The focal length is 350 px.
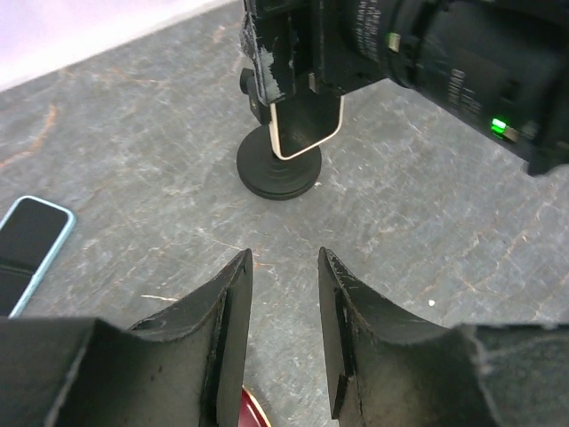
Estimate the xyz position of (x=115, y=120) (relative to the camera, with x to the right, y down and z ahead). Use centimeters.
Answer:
(-24.4, -13.2, 48.5)

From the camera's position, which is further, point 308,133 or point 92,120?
point 92,120

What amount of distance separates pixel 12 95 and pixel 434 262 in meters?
0.62

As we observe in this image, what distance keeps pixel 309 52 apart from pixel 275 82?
26mm

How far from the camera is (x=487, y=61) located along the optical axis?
0.11 meters

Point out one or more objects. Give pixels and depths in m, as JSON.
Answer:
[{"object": "phone stand", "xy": [278, 173], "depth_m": 0.442}, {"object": "blue-cased phone", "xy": [31, 236], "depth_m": 0.413}]

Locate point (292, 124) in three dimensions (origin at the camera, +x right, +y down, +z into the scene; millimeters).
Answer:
(3, -79, 309)

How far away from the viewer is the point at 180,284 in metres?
0.41

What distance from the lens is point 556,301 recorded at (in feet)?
1.39

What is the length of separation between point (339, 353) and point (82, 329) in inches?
2.65

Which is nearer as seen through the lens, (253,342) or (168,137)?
(253,342)

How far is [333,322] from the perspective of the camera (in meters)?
0.10

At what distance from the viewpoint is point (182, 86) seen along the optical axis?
1.667 feet

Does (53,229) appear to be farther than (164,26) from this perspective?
No

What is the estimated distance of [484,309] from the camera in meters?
0.41

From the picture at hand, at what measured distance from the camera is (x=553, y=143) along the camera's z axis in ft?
0.38

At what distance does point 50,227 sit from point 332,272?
42.9cm

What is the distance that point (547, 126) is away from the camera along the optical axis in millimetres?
110
